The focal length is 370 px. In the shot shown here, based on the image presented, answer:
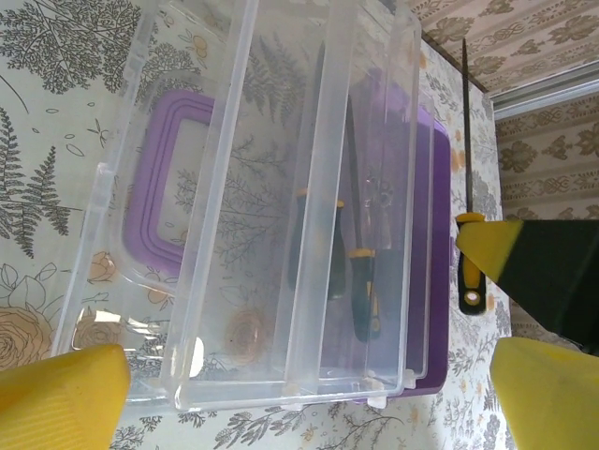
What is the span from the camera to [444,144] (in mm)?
383

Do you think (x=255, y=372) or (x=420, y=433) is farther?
(x=420, y=433)

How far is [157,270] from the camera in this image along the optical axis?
235mm

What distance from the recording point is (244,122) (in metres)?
0.295

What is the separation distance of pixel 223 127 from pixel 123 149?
0.130 meters

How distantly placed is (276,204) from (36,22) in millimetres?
192

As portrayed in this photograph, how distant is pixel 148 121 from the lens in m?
0.240

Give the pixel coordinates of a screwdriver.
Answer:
[363,291]

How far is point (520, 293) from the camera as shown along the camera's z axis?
7.17 inches

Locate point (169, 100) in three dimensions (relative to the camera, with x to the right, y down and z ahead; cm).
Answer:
(-9.2, -8.7, 25.2)

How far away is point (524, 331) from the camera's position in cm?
70.9

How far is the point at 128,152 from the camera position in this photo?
23.0cm

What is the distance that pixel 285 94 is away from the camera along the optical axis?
33.1cm

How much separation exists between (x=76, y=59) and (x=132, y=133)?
0.165 ft

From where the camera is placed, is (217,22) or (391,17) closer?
(391,17)

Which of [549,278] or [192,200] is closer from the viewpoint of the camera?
[549,278]

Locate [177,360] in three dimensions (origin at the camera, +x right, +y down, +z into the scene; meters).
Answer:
(-0.040, 0.042, 0.114)

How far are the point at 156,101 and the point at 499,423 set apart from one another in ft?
2.266
